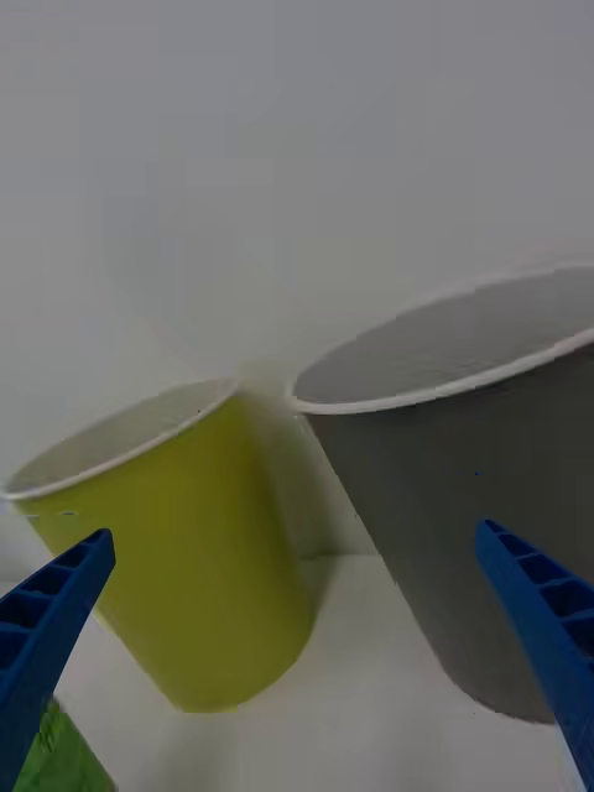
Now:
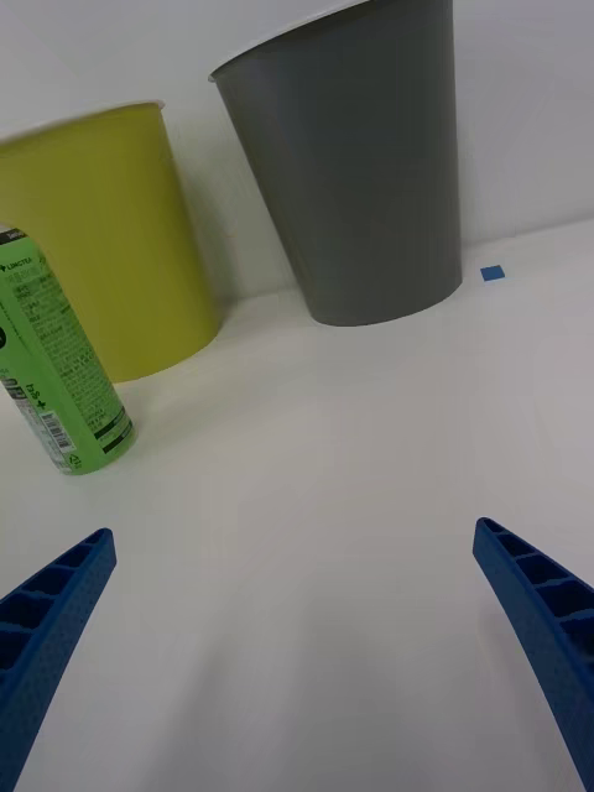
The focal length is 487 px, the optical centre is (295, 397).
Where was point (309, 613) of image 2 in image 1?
out of view
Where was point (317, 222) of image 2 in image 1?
[441, 597]
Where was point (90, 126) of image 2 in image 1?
[147, 463]
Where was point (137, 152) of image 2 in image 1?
[207, 472]
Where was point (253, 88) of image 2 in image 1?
[343, 446]
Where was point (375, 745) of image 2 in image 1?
out of view
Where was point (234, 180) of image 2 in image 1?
hidden
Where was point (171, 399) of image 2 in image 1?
out of view
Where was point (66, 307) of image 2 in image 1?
out of view
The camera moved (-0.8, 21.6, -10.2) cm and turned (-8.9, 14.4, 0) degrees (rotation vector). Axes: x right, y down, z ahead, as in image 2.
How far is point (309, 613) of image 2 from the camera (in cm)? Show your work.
In image 1: out of view, so can't triangulate
Estimated depth ≈ 20.2 cm
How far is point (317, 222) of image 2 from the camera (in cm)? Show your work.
In image 1: (441, 597)
Lens distortion: small
Without the rotation = (441, 597) rotated by (8.9, -14.4, 0) degrees = (310, 507)
Disparity in y = 507 - 222 = 285 px
Pixels from centre = 507 - 397 = 110 px
Depth = (focal length × move down - pixels from centre × move ahead) / disparity = (487 × 21.6 - 110 × (-10.2)) / 285 = (10519.2 - (-1122)) / 285 = 11641.2 / 285 = 40.8 cm
